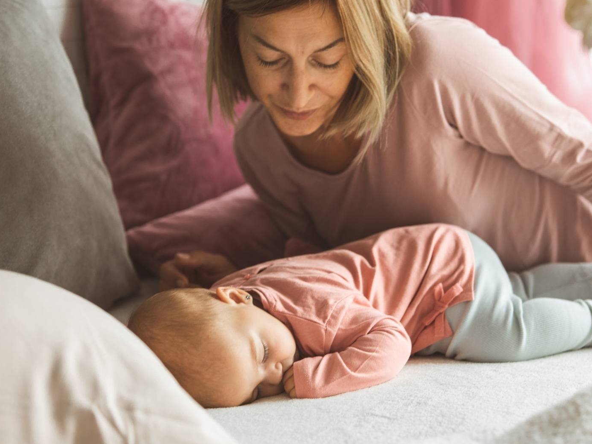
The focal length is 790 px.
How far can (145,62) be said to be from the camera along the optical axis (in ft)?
5.80

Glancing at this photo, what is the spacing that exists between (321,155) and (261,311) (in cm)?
49

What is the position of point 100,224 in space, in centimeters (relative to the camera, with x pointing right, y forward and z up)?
(-34, 141, 0)

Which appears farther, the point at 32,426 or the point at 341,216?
the point at 341,216

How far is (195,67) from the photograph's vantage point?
6.07 feet

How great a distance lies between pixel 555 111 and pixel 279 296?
23.2 inches

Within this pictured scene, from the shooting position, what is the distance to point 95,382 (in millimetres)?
798

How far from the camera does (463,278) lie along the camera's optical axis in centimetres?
129

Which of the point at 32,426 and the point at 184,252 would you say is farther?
the point at 184,252

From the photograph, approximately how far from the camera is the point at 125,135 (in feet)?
5.81

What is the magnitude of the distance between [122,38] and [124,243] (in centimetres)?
52

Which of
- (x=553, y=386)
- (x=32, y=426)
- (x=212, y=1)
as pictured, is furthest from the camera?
(x=212, y=1)

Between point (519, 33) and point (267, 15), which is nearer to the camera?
point (267, 15)

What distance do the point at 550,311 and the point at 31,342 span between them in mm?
809

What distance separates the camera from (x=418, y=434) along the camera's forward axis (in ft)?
3.18

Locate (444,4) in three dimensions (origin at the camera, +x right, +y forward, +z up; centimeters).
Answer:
(43, 228, 63)

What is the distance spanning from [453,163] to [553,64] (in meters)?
1.01

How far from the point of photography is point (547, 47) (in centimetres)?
226

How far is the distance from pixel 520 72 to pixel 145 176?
847mm

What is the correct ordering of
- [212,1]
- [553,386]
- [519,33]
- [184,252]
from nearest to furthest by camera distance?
[553,386] < [212,1] < [184,252] < [519,33]

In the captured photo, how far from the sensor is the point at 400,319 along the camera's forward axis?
1282 mm

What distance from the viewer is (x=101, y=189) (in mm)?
1428

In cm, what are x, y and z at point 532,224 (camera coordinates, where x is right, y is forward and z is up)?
(46, 151, -1)
